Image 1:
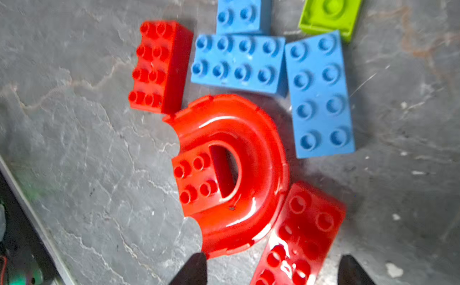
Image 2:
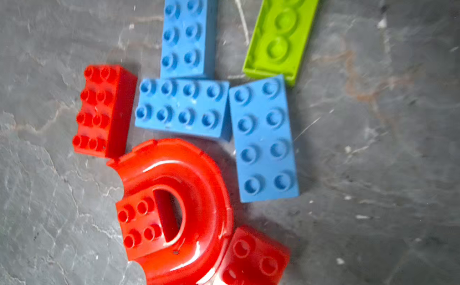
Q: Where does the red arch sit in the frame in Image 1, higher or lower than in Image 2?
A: higher
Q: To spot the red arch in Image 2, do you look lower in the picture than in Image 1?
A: yes
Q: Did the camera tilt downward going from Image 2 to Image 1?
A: yes
